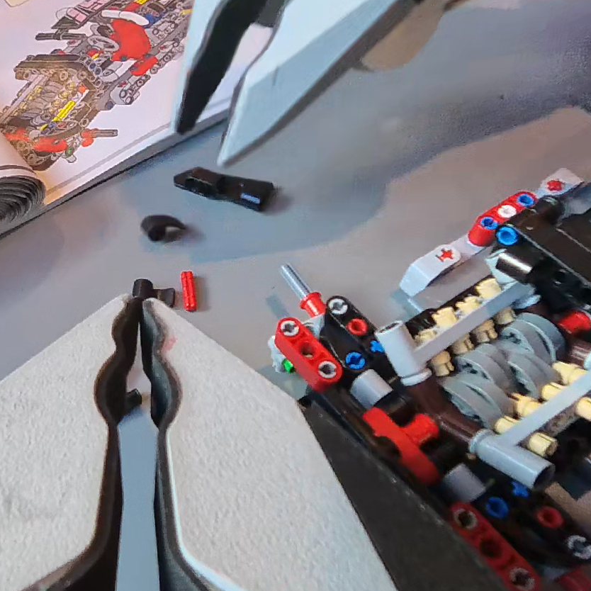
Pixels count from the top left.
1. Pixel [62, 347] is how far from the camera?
About 10.2cm.
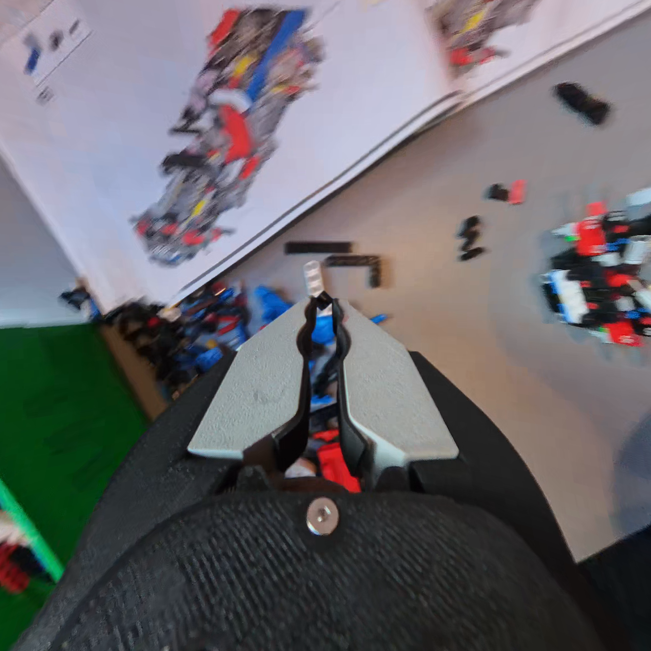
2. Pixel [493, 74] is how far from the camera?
About 17.6cm.
